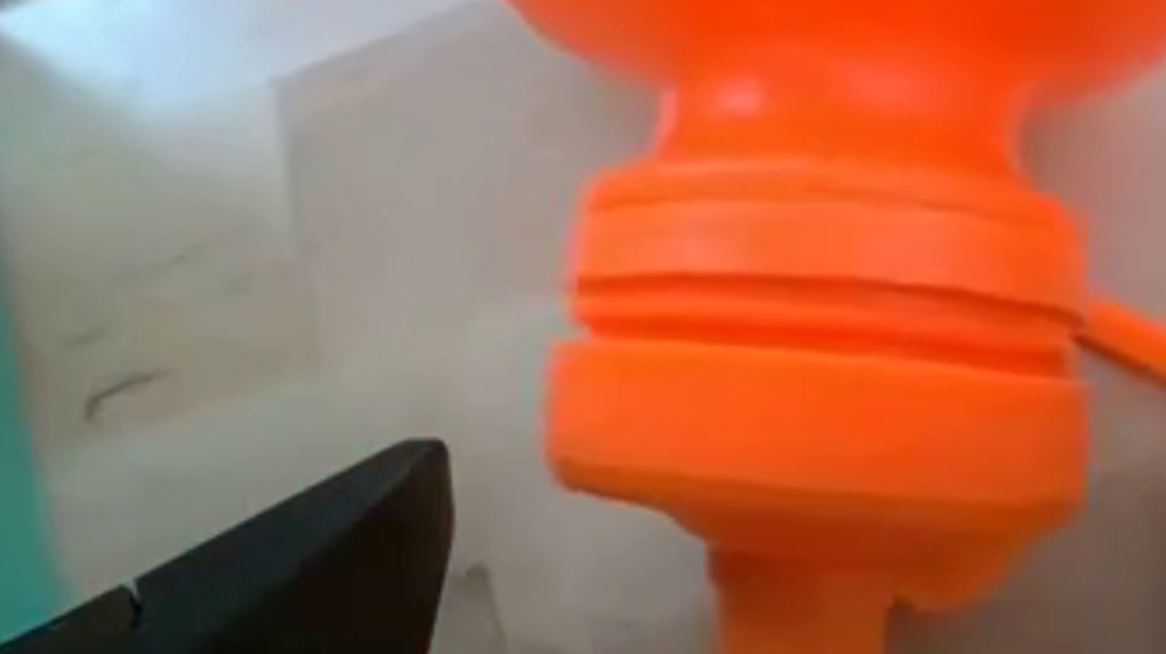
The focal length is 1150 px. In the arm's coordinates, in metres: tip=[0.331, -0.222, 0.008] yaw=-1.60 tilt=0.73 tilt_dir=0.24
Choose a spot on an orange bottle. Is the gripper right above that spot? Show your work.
Orange bottle: pixel (859, 99)
Spot straight below the gripper: (848, 505)
Error right in the picture ≈ 0.006 m
Error up in the picture ≈ 0.027 m
Picture right, in the arm's axes = (cos(yaw), sin(yaw)) = (cos(-1.60), sin(-1.60)) = (-0.029, -1.000)
Picture up, in the arm's axes = (-sin(yaw), cos(yaw)) = (1.000, -0.029)
Move = error right × picture right + error up × picture up = 0.006 × (-0.029, -1.000) + 0.027 × (1.000, -0.029) = (0.027, -0.007) m
New position = tip + move = (0.331, -0.222) + (0.027, -0.007) = (0.358, -0.229) m
Length of the move = √(0.027² + (-0.007)²) = 0.028 m
Lined up (within 0.02 m)? 0.028 ≥ 0.02, so no
